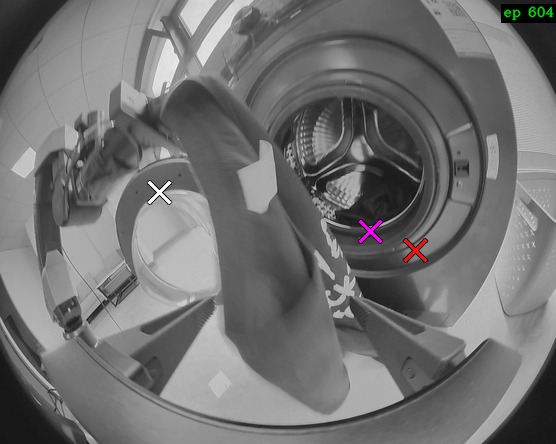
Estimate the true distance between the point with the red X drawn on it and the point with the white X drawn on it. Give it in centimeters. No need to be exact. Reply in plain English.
The point with the red X drawn on it and the point with the white X drawn on it are 55 centimetres apart.

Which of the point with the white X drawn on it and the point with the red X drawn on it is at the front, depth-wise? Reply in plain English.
Comparing the point with the white X drawn on it and the point with the red X drawn on it, the smaller distance from the camera belongs to the point with the red X drawn on it.

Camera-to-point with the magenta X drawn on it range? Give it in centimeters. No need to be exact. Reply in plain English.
From where the picture was taken, the point with the magenta X drawn on it is about 31 centimetres away.

